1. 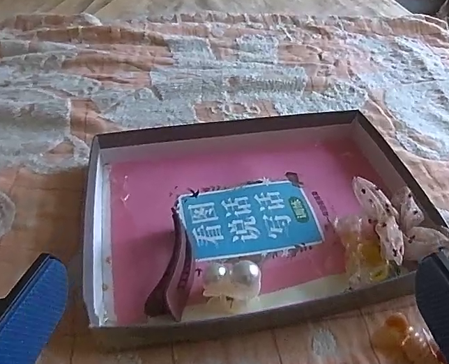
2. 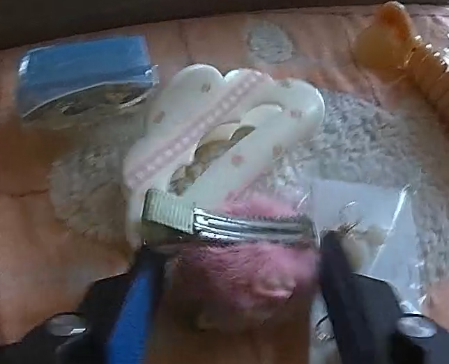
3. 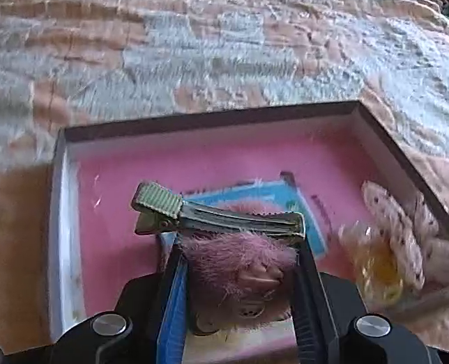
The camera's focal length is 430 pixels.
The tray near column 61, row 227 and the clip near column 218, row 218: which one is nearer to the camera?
The clip, it seems.
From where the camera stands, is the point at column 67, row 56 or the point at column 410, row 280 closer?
The point at column 410, row 280 is in front.
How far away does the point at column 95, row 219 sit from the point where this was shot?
Somewhere near 33.9 cm.
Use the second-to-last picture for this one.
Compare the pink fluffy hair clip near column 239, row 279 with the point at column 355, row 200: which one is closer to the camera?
Should be the pink fluffy hair clip near column 239, row 279.
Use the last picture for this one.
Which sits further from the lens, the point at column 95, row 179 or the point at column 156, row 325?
Probably the point at column 95, row 179.
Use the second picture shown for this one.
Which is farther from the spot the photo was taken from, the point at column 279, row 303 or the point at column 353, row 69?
The point at column 353, row 69 is further away.
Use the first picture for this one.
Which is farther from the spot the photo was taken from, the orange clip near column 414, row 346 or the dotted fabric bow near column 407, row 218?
The dotted fabric bow, I'd say.
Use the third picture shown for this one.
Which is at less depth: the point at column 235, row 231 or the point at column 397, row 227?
Closer: the point at column 235, row 231
